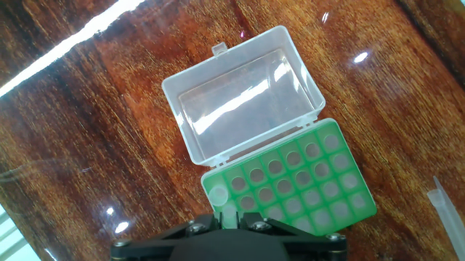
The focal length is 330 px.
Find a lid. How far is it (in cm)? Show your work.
Pixel: (245, 95)
Opposite edges: (178, 124), (303, 65)
Span in the image = √((303 - 178)² + (124 - 65)²) = 138 px
Real span ≈ 16.0 cm
Depth = focal length · real span / span in the image = 330 · 16.0 / 138 = 38.3 cm
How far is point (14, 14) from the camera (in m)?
0.414
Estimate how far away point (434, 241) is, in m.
0.400
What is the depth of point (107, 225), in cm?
41.1
